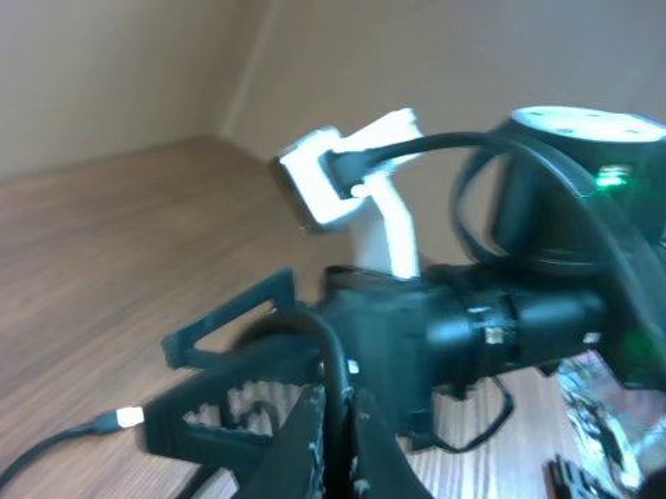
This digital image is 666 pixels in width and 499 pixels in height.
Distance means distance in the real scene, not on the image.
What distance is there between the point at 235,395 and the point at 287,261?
1.701 ft

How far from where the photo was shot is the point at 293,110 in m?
0.895

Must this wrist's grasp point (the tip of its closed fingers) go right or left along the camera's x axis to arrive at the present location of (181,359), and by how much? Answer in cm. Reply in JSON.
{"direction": "left", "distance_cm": 8.0}

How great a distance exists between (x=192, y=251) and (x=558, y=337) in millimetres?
474

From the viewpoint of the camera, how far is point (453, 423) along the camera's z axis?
20.84 inches

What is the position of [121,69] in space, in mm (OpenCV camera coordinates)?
(-283, -240, 603)

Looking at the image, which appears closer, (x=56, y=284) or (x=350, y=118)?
(x=56, y=284)

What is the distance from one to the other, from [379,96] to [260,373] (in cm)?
76.7

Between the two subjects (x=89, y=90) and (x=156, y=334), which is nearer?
(x=156, y=334)

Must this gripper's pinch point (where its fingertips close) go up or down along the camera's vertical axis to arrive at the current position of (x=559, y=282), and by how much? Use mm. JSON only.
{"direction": "up", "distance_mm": 19}

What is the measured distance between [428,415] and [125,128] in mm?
665

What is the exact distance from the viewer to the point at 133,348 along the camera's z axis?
416 millimetres

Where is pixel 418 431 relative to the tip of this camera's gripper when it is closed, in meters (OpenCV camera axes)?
(0.030, 0.033, 0.068)

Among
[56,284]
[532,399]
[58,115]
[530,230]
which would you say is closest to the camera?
[530,230]

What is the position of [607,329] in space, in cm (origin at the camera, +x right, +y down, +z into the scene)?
(12.6, 3.7, 20.3)

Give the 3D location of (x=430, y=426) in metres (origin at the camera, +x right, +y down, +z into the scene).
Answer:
(0.036, 0.065, 0.165)

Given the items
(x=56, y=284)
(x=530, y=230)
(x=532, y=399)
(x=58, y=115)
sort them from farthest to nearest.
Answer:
1. (x=532, y=399)
2. (x=58, y=115)
3. (x=56, y=284)
4. (x=530, y=230)

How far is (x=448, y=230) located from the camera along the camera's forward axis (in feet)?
2.902

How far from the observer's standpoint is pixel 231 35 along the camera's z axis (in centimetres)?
78.7

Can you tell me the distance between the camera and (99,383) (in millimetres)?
372

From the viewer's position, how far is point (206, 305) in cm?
50.6

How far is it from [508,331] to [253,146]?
0.835 meters

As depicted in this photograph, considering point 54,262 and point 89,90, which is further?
point 89,90

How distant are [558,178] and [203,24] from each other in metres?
0.687

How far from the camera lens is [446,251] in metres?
0.902

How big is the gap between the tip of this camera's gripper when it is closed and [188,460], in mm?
76

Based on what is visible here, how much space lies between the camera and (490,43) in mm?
742
